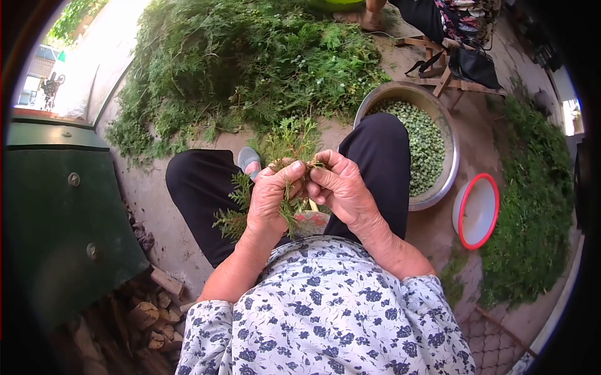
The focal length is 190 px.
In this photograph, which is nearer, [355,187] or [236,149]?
[355,187]

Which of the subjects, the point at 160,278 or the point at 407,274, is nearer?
the point at 407,274

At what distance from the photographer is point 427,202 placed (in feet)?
1.91

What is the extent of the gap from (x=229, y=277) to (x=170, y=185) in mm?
216

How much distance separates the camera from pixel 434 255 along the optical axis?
74.6cm

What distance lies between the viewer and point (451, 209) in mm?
728

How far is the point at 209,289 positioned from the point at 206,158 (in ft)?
0.80

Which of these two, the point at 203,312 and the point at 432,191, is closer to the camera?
the point at 203,312

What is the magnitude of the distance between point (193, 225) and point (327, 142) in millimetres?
561

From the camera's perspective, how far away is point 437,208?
0.74 metres

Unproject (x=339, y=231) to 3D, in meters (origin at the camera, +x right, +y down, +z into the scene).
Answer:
(0.093, 0.099, 0.408)

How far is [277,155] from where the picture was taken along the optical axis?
29.08 inches

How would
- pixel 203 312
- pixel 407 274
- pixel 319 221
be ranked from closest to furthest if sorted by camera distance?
1. pixel 203 312
2. pixel 407 274
3. pixel 319 221

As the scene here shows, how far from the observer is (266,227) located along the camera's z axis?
10.18 inches

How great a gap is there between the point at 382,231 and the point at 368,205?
51 mm

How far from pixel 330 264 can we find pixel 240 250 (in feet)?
0.44

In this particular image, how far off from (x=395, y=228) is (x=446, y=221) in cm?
69.1

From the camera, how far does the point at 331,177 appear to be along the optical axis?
26.0 cm

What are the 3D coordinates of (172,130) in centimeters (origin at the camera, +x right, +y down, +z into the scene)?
(-57.8, -26.2, 73.4)

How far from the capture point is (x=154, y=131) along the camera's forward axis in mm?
752

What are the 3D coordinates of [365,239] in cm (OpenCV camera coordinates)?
(10.9, 8.3, 28.2)

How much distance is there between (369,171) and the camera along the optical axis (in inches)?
13.05

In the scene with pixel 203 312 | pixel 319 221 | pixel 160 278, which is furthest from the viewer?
pixel 160 278
